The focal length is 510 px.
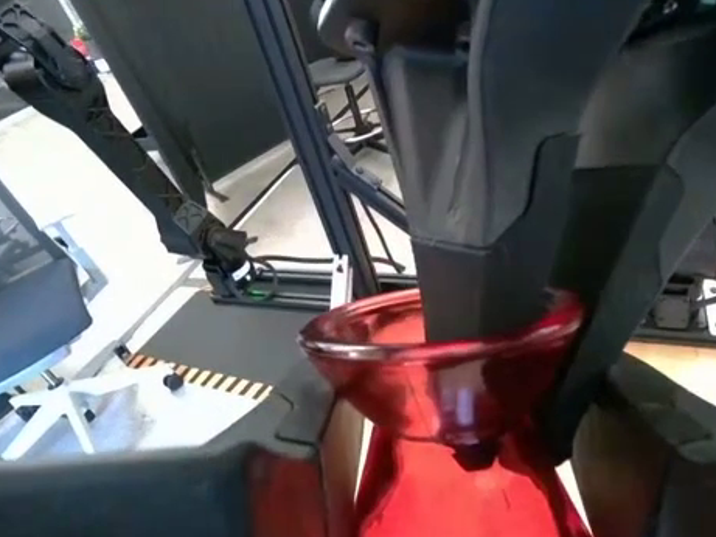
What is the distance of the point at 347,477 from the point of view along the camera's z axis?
3.23 inches

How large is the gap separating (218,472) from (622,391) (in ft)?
0.19

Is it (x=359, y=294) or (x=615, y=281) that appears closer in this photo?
(x=615, y=281)

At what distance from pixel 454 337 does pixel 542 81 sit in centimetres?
3.8

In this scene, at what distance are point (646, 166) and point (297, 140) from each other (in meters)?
0.50

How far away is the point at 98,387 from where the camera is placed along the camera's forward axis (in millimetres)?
1638

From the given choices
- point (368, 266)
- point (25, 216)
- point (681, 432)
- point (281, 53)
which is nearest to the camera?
point (681, 432)

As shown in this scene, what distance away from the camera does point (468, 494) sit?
0.258 ft

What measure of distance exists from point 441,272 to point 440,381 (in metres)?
0.02

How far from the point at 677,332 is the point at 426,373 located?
0.53 metres

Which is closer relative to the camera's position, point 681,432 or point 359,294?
point 681,432

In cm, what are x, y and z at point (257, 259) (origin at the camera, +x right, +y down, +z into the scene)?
(-15.0, -1.3, 78.0)

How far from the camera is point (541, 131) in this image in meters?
0.06

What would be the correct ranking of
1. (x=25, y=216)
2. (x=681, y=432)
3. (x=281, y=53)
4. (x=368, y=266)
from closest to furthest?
(x=681, y=432) → (x=281, y=53) → (x=368, y=266) → (x=25, y=216)

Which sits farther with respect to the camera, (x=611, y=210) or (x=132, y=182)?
(x=132, y=182)

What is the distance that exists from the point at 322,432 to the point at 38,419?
1.85 meters

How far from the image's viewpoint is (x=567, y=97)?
0.196 feet

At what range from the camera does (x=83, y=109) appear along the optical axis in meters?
0.59

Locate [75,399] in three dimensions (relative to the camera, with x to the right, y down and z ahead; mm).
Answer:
(-866, 405, 1630)

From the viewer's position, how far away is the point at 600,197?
2.66 inches

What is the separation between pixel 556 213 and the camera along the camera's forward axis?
0.07m

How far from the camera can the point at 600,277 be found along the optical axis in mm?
70

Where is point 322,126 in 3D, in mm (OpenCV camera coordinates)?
(-35, -146, 522)
